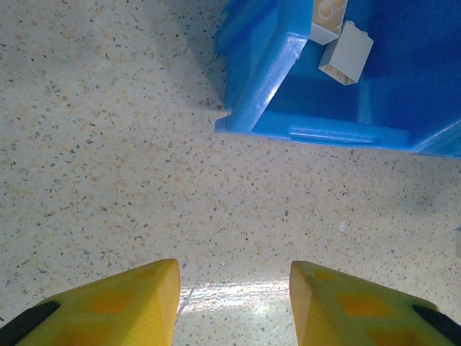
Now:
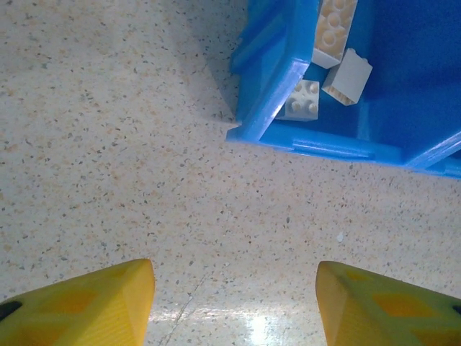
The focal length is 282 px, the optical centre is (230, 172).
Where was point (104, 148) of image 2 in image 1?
[78, 146]
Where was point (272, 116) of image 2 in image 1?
[265, 103]
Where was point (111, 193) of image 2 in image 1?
[90, 196]
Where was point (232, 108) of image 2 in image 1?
[220, 94]
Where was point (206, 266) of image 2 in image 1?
[201, 267]
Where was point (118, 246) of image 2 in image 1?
[103, 253]
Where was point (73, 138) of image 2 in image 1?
[41, 138]
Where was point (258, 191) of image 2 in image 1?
[253, 184]
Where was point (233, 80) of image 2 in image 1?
[219, 62]
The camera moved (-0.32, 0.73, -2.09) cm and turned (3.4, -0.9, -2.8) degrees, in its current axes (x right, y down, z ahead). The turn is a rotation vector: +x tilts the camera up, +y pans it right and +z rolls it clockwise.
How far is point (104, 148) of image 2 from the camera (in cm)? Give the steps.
Match in image 1: (78, 146)
Lens distortion: small
Corrected for the turn = (78, 146) rotated by (-3.4, 0.9, 2.8) degrees = (85, 156)
Shift in x = 85 − 104 = -19 px
Pixels from centre = 85 − 230 = -145 px
Depth = (focal length × move right − pixels from centre × move ahead) ÷ shift = (282 × (-0.32) − (-145) × (-2.09)) ÷ (-19) = (-90.24 − 303.05) ÷ (-19) = -393.29 ÷ (-19) = 20.7 cm
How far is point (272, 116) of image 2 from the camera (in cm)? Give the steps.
Match in image 1: (265, 103)
Lens distortion: small
Corrected for the turn = (265, 103) rotated by (-3.4, 0.9, 2.8) degrees = (272, 122)
Shift in y = 122 − 116 = 6 px, too small to triangulate
Depth by eye ≈ 16.1 cm
